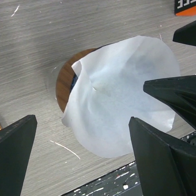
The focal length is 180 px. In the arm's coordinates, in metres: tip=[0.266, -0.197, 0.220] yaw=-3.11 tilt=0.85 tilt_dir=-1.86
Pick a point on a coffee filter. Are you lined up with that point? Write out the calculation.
Coffee filter: pixel (119, 102)
Where the gripper would land if lowered vertically: (81, 120)
Gap right in the picture ≈ 0.031 m
Gap up in the picture ≈ 0.015 m
Picture right, in the arm's axes = (cos(yaw), sin(yaw)) = (cos(-3.11), sin(-3.11)) = (-1.000, -0.032)
Picture up, in the arm's axes = (-sin(yaw), cos(yaw)) = (0.032, -1.000)
Move = gap right * picture right + gap up * picture up = 0.031 * (-1.000, -0.032) + 0.015 * (0.032, -1.000) = (-0.031, -0.016) m
Target = tip + move = (0.266, -0.197) + (-0.031, -0.016) = (0.235, -0.213) m
Distance to move = sqrt((-0.031)^2 + (-0.016)^2) = 0.035 m
Lined up (within 0.02 m)? 0.035 >= 0.02, so no
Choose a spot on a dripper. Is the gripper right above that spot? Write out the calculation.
Dripper: pixel (64, 83)
Where the gripper would land if lowered vertically: (81, 120)
Gap right in the picture ≈ -0.001 m
Gap up in the picture ≈ 0.031 m
Picture right, in the arm's axes = (cos(yaw), sin(yaw)) = (cos(-3.11), sin(-3.11)) = (-1.000, -0.032)
Picture up, in the arm's axes = (-sin(yaw), cos(yaw)) = (0.032, -1.000)
Move = gap right * picture right + gap up * picture up = -0.001 * (-1.000, -0.032) + 0.031 * (0.032, -1.000) = (0.002, -0.031) m
Target = tip + move = (0.266, -0.197) + (0.002, -0.031) = (0.268, -0.228) m
Distance to move = sqrt(0.002^2 + (-0.031)^2) = 0.031 m
Lined up (within 0.02 m)? 0.031 >= 0.02, so no
